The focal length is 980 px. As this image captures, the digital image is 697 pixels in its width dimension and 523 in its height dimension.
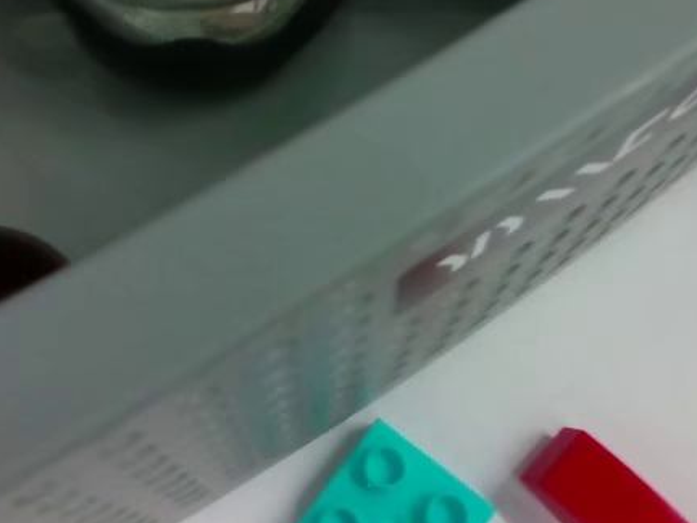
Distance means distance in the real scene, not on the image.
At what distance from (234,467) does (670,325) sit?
107 millimetres

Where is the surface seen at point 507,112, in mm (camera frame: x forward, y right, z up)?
(70, 11, 11)

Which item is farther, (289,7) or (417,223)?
(289,7)

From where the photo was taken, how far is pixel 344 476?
20.4 centimetres

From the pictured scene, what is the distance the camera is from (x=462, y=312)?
166 mm

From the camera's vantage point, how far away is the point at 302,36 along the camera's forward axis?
22.2 cm

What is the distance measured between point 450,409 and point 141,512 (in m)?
0.084

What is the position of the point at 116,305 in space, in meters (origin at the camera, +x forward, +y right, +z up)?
(0.065, -0.015, -0.003)

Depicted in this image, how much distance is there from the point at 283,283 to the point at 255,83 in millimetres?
176

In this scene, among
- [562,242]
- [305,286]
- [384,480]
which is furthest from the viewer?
[384,480]

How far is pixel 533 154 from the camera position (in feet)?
0.227

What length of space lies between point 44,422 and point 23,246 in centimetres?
14.4

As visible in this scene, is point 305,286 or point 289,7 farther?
point 289,7

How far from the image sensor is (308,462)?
0.697 ft

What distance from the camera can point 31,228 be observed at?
0.737 feet

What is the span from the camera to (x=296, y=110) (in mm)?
235

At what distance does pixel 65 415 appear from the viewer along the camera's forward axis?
0.063 m

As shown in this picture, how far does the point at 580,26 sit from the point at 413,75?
13 millimetres

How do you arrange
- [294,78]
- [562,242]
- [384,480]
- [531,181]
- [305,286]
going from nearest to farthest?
[305,286] → [531,181] → [562,242] → [384,480] → [294,78]

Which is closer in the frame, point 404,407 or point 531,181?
point 531,181

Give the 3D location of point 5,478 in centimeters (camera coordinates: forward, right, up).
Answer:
(6.2, -2.2, -1.4)

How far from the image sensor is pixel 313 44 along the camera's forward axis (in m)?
0.240
